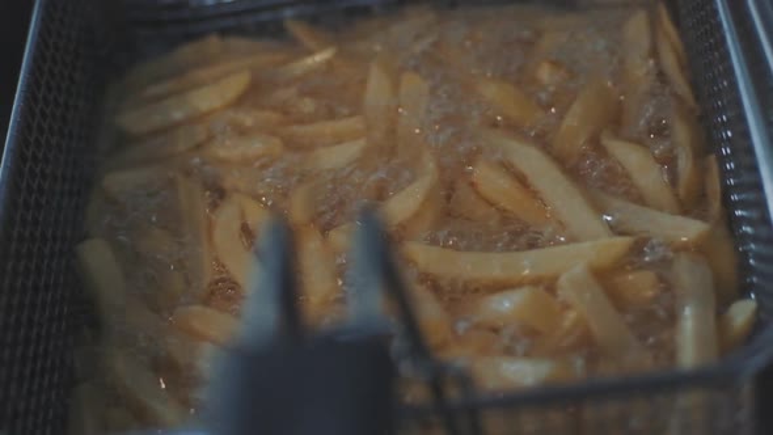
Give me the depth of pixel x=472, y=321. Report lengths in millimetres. It's about 550 millimeters away.
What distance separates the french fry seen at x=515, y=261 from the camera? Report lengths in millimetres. Somewhere near 557 millimeters.
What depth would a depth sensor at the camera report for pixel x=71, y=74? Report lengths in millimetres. Around 672 millimeters.
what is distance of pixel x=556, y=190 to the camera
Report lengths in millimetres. Approximately 582 millimeters.
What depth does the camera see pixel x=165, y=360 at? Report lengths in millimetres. Close to 569 millimeters.
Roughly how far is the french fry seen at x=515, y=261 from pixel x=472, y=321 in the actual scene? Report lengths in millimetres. Estimated: 29 millimeters.
